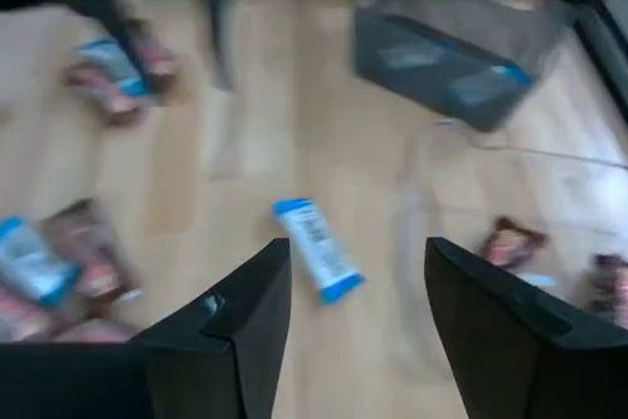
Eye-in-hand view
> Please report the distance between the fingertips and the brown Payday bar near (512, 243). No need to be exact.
Around 26 centimeters.
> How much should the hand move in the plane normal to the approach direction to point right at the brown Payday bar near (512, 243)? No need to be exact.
14 centimeters right and 10 centimeters down.
